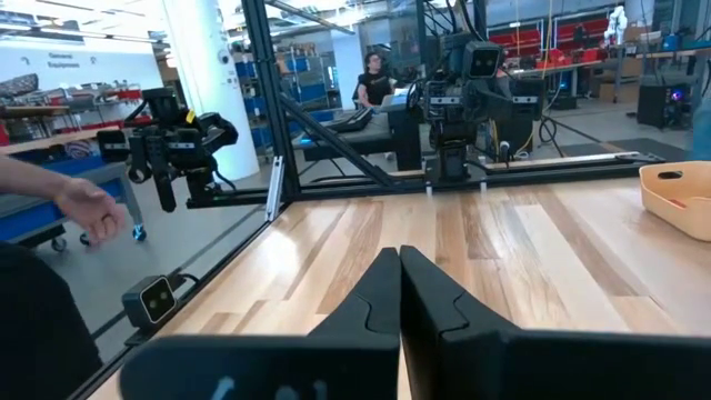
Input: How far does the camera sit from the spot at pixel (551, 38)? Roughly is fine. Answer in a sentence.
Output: The spot at pixel (551, 38) appears at a camera distance of 14 ft.
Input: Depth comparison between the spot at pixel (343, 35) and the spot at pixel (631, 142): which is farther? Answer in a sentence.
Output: When the spot at pixel (343, 35) and the spot at pixel (631, 142) are compared by camera distance, the farther is the spot at pixel (343, 35).
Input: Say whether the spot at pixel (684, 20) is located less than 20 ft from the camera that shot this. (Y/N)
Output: Y
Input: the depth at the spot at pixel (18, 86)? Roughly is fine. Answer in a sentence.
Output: Relative to the camera, the spot at pixel (18, 86) sits at a depth of 10 ft.
